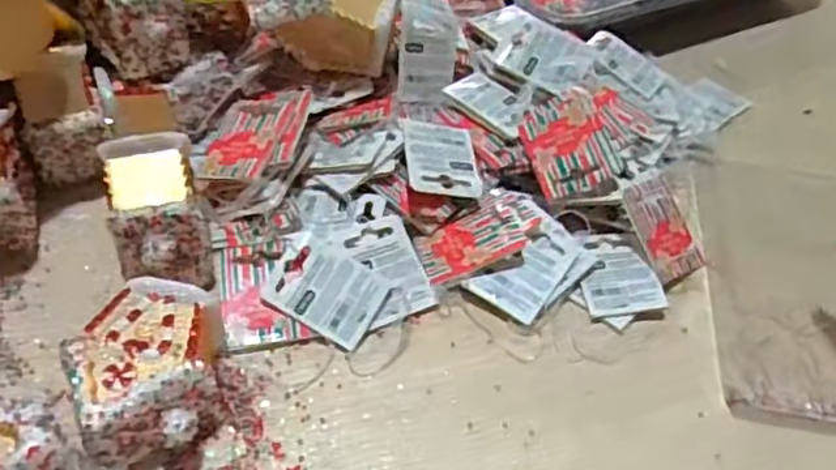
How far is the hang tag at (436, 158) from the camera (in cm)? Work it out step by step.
Endpoints: (399, 120), (481, 194)
Physical size: about 6.7 cm
Apparent size = sqrt((481 - 399)^2 + (194 - 120)^2) = 110 px
Focal length: about 730 px
Distance from the camera = focal length * physical size / apparent size = 730 * 6.7 / 110 = 44.5 cm
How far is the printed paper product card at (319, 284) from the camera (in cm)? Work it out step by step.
Endpoints: (278, 259), (376, 317)
Physical size: about 6.1 cm
Apparent size = sqrt((376 - 278)^2 + (317 - 259)^2) = 114 px
Distance from the camera = focal length * physical size / apparent size = 730 * 6.1 / 114 = 39.1 cm
